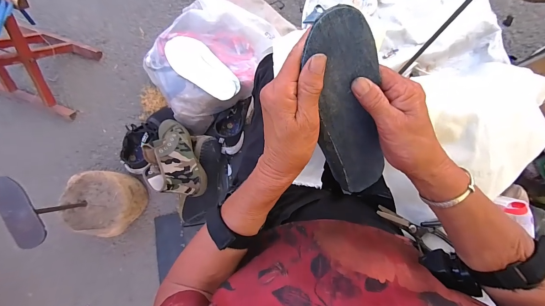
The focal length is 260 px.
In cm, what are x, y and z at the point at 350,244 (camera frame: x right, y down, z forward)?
(9.2, 10.8, 30.7)

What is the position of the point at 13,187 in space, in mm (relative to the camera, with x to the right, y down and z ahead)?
(-546, 74, 547)

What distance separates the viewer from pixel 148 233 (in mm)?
915

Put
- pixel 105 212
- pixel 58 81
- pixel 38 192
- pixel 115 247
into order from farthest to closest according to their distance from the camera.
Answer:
pixel 38 192 → pixel 58 81 → pixel 115 247 → pixel 105 212

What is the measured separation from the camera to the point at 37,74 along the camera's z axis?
881mm

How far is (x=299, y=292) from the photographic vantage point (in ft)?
0.776

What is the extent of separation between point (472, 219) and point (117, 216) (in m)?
0.833

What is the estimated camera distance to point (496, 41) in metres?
0.859

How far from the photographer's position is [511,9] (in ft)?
3.050

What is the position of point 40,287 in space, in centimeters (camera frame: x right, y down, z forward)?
(-110.8, 64.0, 123.7)

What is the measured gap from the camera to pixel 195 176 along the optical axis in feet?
2.373

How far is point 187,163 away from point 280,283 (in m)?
0.553

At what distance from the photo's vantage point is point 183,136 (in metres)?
0.790

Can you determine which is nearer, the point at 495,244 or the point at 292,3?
the point at 495,244

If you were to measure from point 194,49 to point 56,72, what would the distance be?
66.8 centimetres

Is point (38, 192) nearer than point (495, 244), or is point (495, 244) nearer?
point (495, 244)

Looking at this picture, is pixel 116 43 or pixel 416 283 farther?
pixel 116 43

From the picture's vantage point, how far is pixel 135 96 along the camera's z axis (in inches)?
37.00

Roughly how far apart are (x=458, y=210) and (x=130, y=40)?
1137mm

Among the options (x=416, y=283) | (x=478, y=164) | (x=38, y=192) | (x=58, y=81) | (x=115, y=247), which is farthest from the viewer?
(x=38, y=192)

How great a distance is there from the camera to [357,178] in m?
0.373

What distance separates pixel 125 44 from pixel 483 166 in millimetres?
1145

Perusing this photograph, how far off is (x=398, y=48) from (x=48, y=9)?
1402 millimetres
